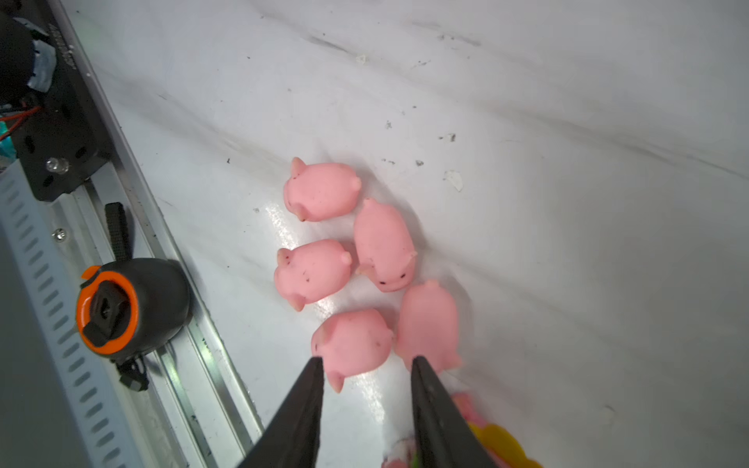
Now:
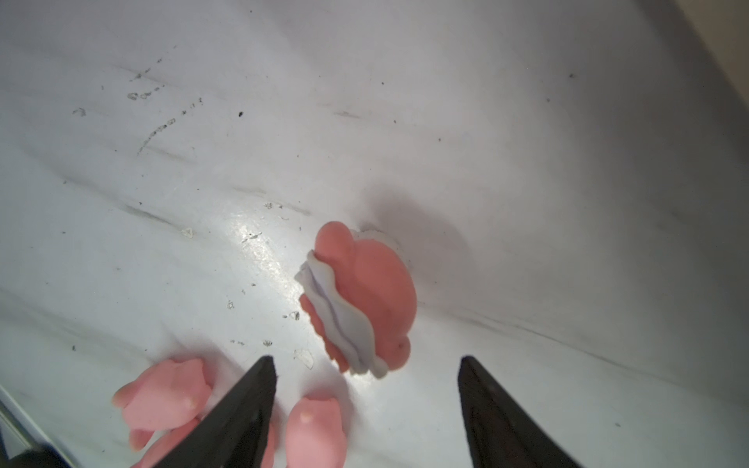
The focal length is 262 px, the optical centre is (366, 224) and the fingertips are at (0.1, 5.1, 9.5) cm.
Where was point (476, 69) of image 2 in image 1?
out of view
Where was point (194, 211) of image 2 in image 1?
[370, 41]
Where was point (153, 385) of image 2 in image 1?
[322, 165]
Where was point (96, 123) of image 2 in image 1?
out of view
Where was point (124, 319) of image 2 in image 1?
[283, 135]
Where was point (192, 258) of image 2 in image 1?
[361, 82]
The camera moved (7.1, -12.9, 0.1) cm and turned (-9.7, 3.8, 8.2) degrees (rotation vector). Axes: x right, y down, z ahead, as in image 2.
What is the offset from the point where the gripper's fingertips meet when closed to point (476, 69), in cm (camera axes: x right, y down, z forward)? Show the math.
Same point in image 1: out of view, so can't triangulate
Estimated depth ≈ 12.4 cm
Right of the camera ≈ 5.3 cm
Down from the camera ≈ -6.8 cm
Offset = (right, down, depth) − fingertips = (5.3, -6.8, 12.4) − (0.1, 5.1, 9.5) = (5.2, -11.9, 2.9) cm
Would closing now pinch that exact spot? no
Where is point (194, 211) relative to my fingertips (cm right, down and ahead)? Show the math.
Same point in image 1: (370, 41)
Lens distortion: small
With the camera's turn undone = (370, 41) rotated by (9.7, -3.8, -8.2) degrees = (318, -33)
Parallax in y = -33 − 211 = -244 px
Pixels from centre = -33 − 224 = -257 px
Depth = (focal length × move down − pixels from centre × move ahead) ÷ parallax = (262 × (-12.9) − (-257) × 0.1) ÷ (-244) = (-3379.8 − (-25.7)) ÷ (-244) = -3354.1 ÷ (-244) = 13.7 cm
Right of the camera = (x − centre x) × depth ÷ focal length = (194 − 366) × 13.7 ÷ 262 = -9.0 cm
Down from the camera = (y − centre y) × depth ÷ focal length = (211 − 224) × 13.7 ÷ 262 = -0.7 cm
Offset = (right, down, depth) − fingertips = (-9.0, -0.7, 13.7) − (0.1, 5.1, 9.5) = (-9.1, -5.8, 4.2) cm
Would closing now pinch that exact spot? no
